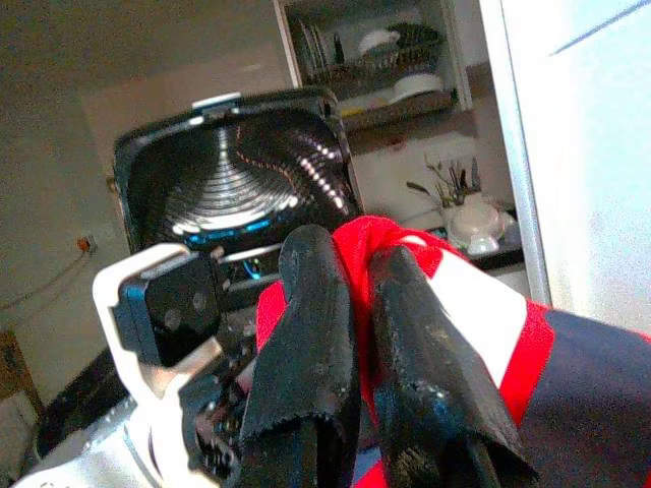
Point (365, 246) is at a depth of 3.7 inches.
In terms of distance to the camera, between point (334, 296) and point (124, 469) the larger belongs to point (124, 469).
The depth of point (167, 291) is 6.7 inches.
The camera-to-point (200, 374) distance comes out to 7.0 inches.
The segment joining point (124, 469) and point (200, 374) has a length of 2.0 inches.
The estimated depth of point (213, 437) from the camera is 6.4 inches.
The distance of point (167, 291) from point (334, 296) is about 4.7 inches.
